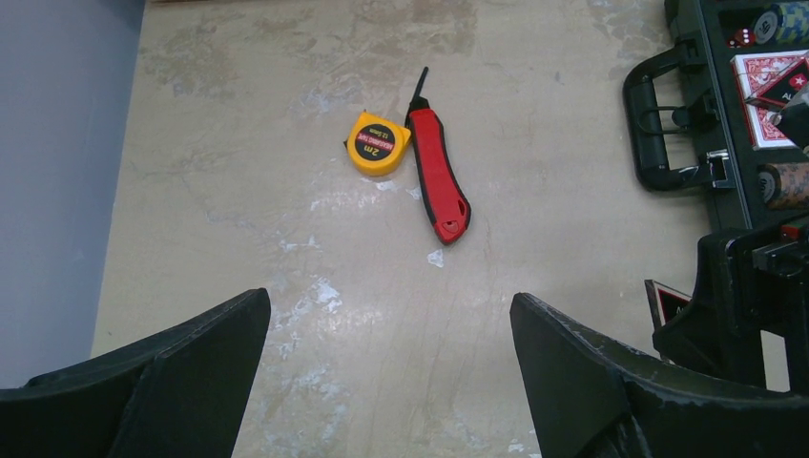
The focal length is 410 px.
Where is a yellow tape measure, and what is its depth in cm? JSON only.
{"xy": [378, 142], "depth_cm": 40.7}
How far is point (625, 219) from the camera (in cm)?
39.5
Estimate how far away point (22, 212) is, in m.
0.36
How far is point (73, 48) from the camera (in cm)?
41.5
